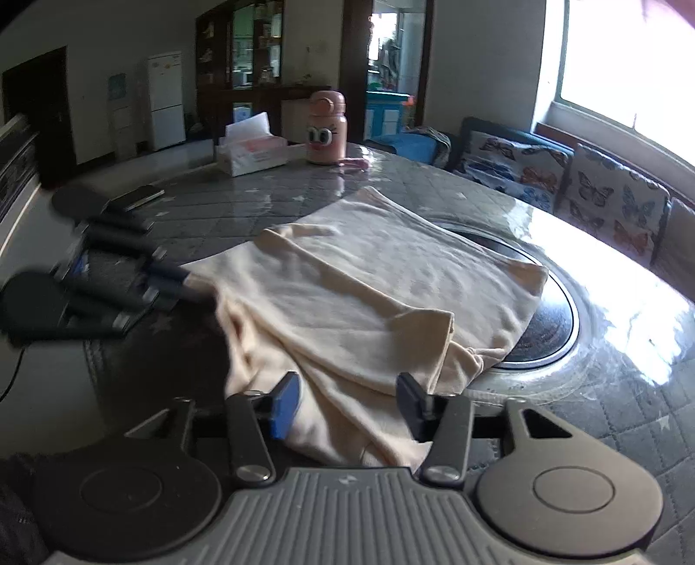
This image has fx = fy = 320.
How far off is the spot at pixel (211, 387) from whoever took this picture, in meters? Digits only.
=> 0.208
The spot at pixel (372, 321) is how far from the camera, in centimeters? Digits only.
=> 25.7
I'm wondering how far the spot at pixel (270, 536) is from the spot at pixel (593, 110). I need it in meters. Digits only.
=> 2.943
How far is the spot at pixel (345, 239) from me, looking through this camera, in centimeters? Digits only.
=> 37.2
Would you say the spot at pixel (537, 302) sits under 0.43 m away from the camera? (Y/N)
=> Y.
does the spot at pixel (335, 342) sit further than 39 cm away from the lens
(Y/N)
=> N.
